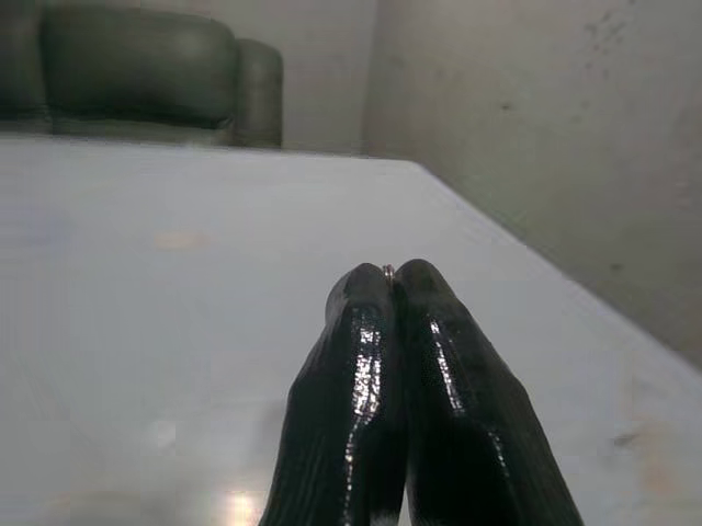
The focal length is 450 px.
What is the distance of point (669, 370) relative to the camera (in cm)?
31.9

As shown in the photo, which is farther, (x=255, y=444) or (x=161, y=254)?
(x=161, y=254)

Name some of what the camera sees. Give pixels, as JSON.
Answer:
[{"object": "small metal ring", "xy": [388, 266]}]

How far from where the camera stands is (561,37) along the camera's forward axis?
799 mm

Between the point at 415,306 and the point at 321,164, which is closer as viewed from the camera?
the point at 415,306

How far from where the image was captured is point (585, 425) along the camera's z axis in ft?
0.840

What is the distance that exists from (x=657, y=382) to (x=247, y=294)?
298 millimetres

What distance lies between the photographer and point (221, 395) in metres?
0.244

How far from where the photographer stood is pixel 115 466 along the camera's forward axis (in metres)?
0.197

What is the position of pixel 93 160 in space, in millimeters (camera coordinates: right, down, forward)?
(-484, -182, 870)

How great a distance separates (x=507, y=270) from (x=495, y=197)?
0.522m

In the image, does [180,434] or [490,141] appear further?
[490,141]

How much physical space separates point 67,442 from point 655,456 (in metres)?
0.296

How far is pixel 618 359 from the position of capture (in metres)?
0.325

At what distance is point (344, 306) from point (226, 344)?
0.229 m

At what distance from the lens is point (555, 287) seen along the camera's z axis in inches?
16.88

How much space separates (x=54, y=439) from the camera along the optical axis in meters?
0.206

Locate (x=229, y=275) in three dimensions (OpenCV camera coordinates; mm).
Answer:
(-95, 17, 371)
